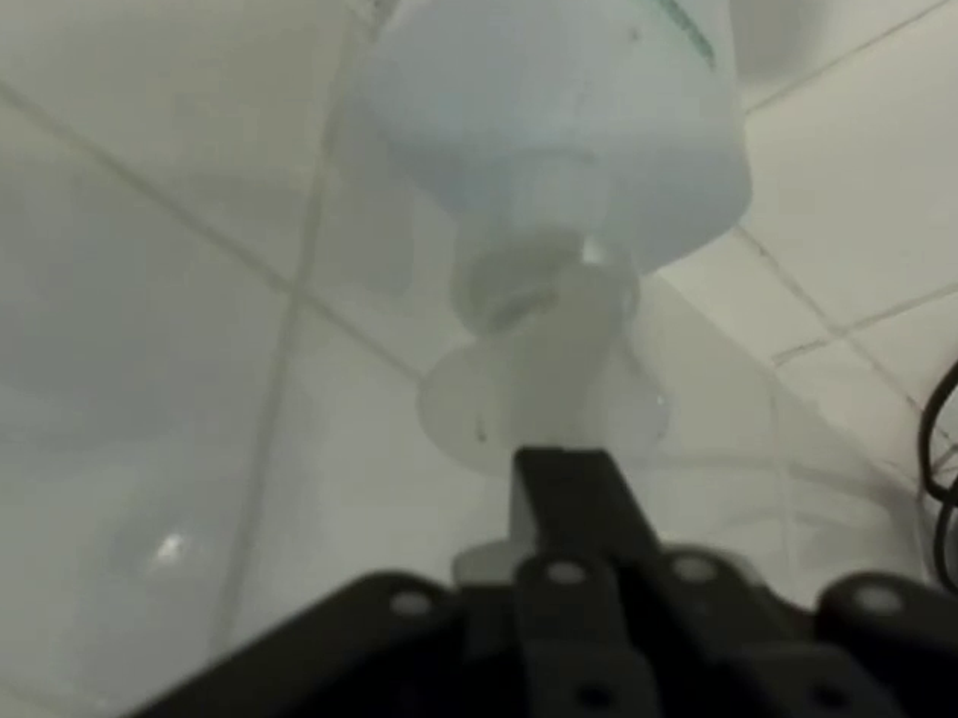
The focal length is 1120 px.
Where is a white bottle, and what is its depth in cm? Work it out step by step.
Location: (543, 90)
Edge pixels: (401, 164), (742, 134)
Size in pixels = √((742 − 401)² + (164 − 134)²) = 342 px
Physical size ≈ 5.9 cm
Distance = focal length × physical size ÷ size in pixels = 1120 × 5.9 ÷ 342 = 19.3 cm
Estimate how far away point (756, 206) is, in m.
0.374
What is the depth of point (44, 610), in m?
0.196
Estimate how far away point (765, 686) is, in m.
0.099
